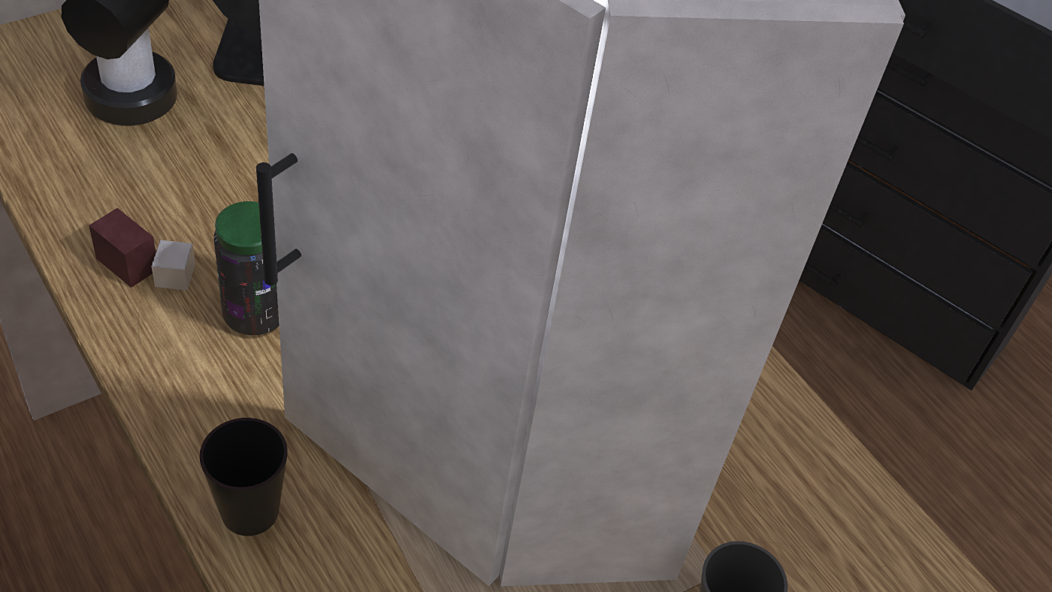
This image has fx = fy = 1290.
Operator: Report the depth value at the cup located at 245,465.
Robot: 119cm.
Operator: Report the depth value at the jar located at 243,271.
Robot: 124cm.
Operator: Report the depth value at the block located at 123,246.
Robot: 132cm.
